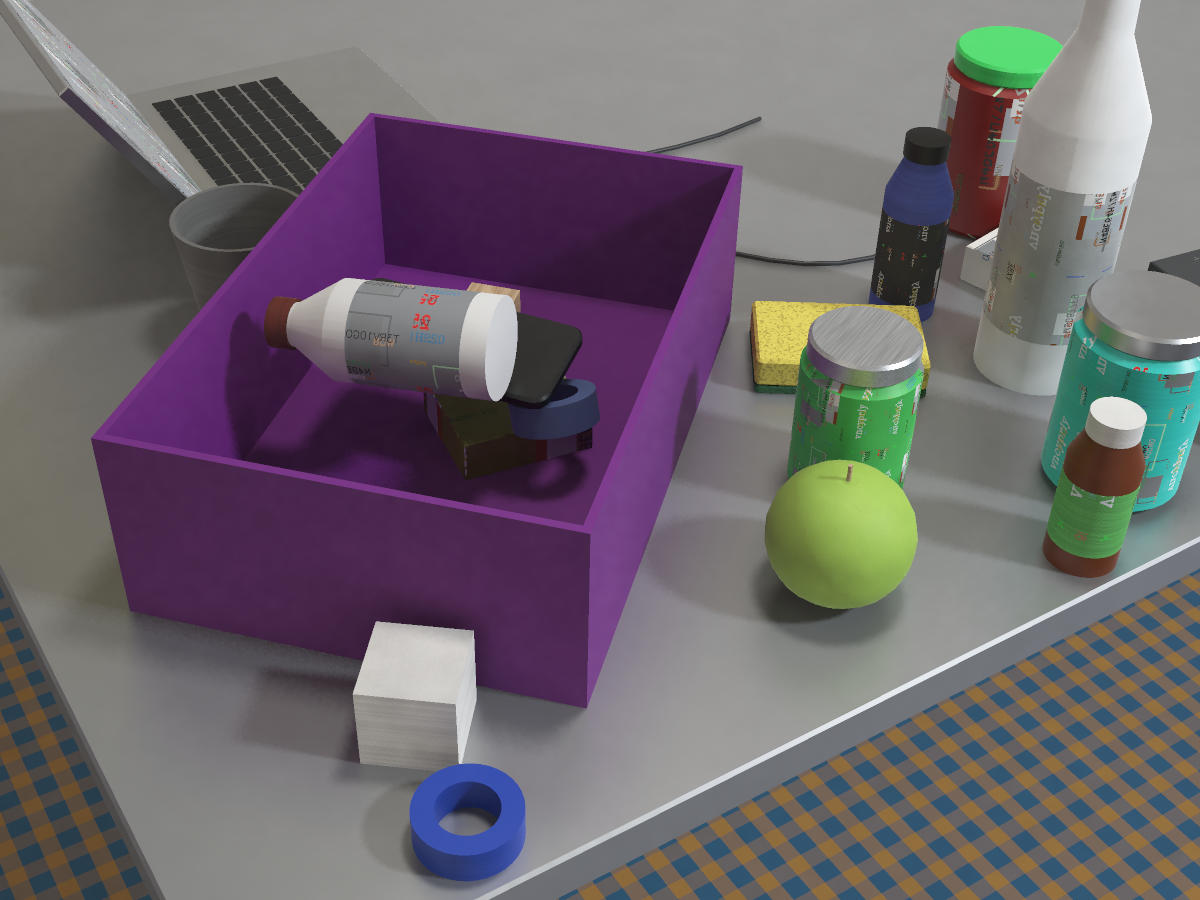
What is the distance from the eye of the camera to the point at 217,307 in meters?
0.895

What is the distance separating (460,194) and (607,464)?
24.7cm

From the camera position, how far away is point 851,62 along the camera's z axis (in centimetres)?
144.7

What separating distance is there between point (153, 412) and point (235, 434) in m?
0.109

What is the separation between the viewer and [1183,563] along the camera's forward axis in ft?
3.075

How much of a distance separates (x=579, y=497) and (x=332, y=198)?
266mm

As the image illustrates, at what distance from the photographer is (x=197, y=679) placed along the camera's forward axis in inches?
32.59

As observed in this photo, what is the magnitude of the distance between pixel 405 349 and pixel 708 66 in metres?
0.669

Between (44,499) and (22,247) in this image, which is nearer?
(44,499)

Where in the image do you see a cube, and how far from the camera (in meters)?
(415, 696), 0.754 meters

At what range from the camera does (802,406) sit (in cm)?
91.7

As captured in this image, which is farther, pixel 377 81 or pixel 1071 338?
pixel 377 81

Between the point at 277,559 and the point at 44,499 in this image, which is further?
the point at 44,499

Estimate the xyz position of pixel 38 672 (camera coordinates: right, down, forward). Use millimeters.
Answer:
(-727, 288, 2045)

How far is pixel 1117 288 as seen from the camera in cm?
91.2

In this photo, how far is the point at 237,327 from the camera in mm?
925

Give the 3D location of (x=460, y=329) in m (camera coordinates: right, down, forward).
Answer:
(-0.076, -0.066, 0.862)

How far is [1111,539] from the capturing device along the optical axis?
88.7 centimetres
